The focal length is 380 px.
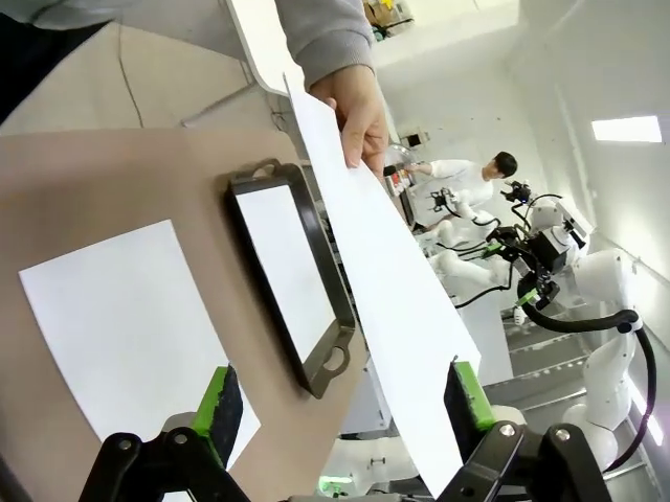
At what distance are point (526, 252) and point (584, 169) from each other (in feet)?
12.738

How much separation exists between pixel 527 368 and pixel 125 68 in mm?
5181

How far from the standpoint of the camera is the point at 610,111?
2.562 meters

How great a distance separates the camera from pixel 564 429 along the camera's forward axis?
0.084m

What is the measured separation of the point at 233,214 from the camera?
1.781 feet

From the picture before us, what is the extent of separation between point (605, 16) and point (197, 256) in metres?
3.448

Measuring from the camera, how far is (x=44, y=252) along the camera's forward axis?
0.257m

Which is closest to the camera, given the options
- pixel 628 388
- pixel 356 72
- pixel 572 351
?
pixel 356 72

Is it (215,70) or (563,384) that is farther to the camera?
(563,384)

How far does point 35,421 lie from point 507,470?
308mm

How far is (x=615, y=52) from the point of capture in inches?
84.14

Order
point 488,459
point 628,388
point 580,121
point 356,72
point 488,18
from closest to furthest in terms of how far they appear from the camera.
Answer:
1. point 488,459
2. point 356,72
3. point 628,388
4. point 580,121
5. point 488,18

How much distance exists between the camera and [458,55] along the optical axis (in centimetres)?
409.3

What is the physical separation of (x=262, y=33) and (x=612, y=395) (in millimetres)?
1238

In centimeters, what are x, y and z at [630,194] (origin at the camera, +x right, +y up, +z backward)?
(269.7, 53.3, -262.4)

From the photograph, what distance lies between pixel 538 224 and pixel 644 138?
107.82 inches

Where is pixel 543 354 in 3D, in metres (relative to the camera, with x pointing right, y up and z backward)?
(2.869, -1.366, -4.445)

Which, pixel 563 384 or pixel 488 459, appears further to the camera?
pixel 563 384

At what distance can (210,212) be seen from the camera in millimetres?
506

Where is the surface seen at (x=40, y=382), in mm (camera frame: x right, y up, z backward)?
(-229, -102, -221)

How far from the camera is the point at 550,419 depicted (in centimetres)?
344.4

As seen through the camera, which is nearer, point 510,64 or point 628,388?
point 628,388

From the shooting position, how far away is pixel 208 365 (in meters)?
0.420
